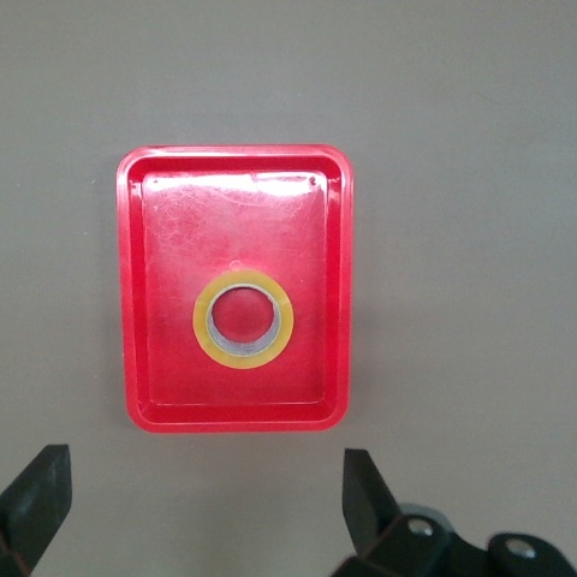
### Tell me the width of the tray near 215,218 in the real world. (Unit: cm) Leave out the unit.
26.3

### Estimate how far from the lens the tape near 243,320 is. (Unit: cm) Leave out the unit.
56.4

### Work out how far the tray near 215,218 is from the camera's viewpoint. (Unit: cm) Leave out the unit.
54.8

